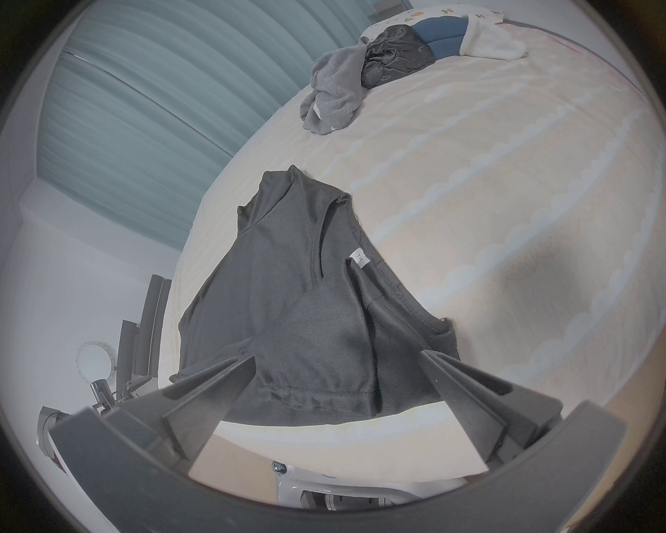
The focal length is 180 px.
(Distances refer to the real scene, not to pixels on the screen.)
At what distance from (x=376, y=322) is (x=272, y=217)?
0.242 meters

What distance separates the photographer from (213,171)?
1389mm

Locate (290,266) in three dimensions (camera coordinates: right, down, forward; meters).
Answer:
(-0.053, 0.000, 0.221)

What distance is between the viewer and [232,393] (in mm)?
67

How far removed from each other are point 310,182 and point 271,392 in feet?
0.905

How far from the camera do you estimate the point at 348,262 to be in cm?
17.1

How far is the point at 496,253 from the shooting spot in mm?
102

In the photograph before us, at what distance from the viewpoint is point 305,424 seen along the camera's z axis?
0.134m

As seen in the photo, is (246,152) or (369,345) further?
(246,152)

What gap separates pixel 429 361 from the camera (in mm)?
78

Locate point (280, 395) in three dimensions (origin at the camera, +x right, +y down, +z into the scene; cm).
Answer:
(-5.4, 13.3, 15.9)

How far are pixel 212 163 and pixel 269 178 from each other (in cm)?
154.8

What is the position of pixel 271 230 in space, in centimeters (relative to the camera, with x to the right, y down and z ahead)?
(-9.7, -5.8, 27.7)

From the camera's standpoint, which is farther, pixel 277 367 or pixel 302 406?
pixel 277 367

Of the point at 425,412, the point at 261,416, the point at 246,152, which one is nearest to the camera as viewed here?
the point at 425,412

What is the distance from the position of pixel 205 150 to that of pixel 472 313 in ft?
6.396

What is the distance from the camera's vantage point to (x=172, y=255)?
6.839 feet

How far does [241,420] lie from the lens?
0.179 m

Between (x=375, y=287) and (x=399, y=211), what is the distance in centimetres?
7.8

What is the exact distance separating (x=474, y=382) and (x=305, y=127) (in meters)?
0.462

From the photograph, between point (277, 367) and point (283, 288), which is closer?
point (277, 367)

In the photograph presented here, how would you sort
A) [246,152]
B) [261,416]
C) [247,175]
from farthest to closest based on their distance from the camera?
[246,152]
[247,175]
[261,416]

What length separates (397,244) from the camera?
154mm
